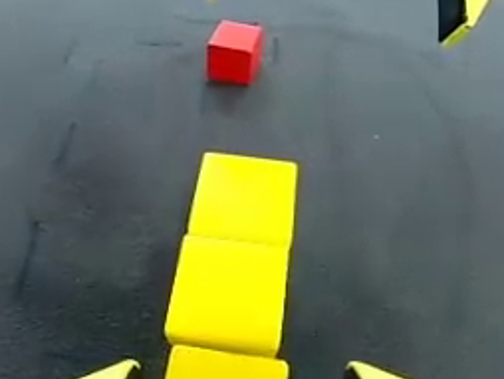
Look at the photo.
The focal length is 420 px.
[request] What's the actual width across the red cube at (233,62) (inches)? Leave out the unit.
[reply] 1.4
